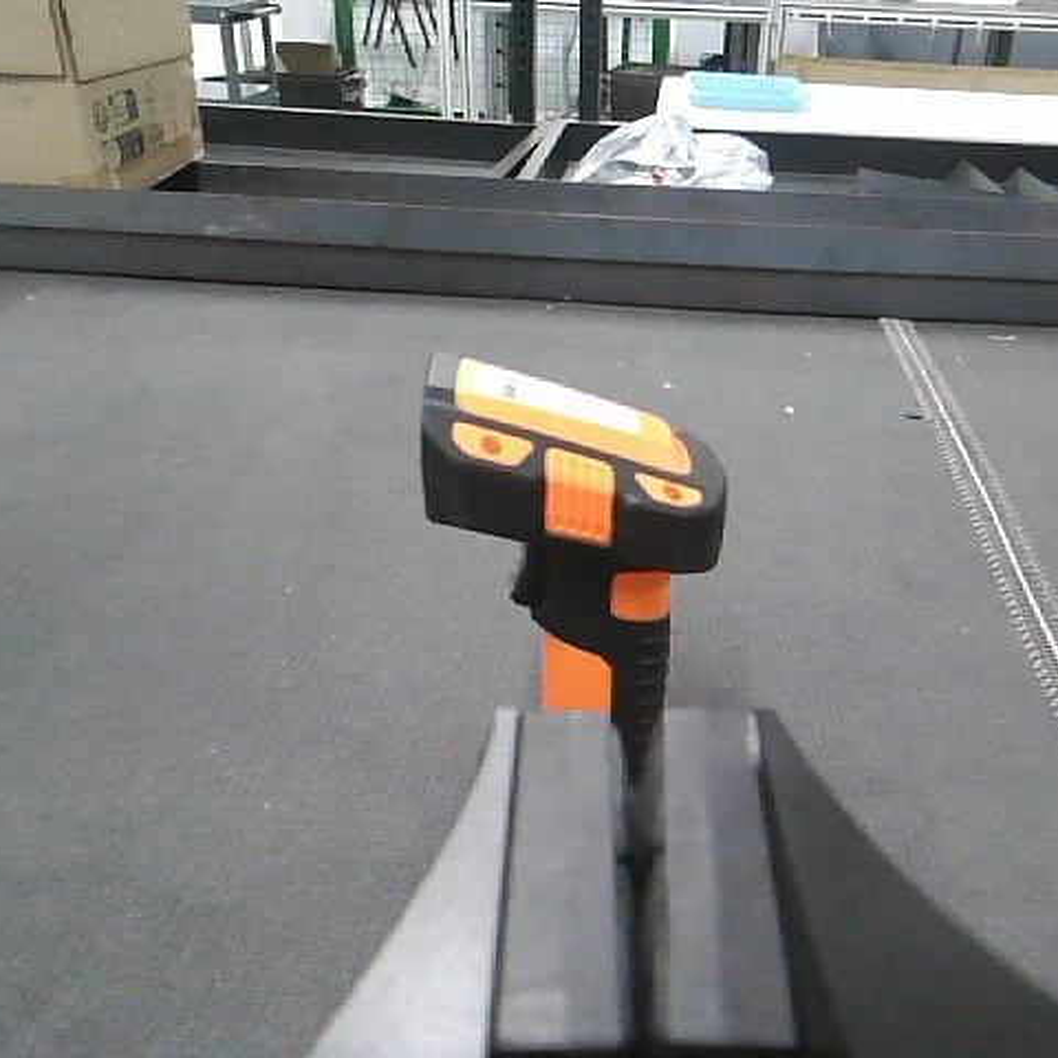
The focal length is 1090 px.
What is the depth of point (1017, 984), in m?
0.077
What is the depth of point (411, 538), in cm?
60.9
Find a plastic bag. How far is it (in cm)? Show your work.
Location: (651, 153)
Opposite edges: (590, 147), (764, 155)
Span in pixels = sqrt((764 - 590)^2 + (155 - 147)^2) = 174 px
Actual span ≈ 26.9 cm
Depth = focal length * actual span / span in pixels = 1090 * 26.9 / 174 = 168.5 cm
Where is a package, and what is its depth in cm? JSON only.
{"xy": [49, 89], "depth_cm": 94.2}
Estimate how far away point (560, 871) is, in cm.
9.3
